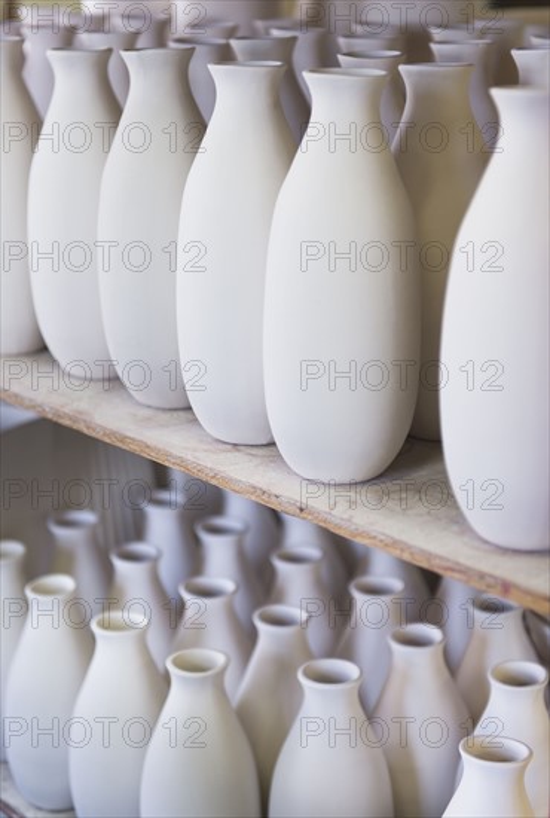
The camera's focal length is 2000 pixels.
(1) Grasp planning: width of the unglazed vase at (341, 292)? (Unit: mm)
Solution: Approximately 93 mm.
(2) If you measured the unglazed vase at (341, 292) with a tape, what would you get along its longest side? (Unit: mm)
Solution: Approximately 254 mm.
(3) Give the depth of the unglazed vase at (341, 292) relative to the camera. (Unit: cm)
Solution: Approximately 122.1 cm.
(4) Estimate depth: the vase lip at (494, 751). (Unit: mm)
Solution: Approximately 1311 mm.
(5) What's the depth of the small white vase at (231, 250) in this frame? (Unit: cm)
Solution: Approximately 128.6 cm.
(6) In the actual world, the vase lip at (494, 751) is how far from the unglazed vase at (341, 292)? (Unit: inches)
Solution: Approximately 12.8 in.
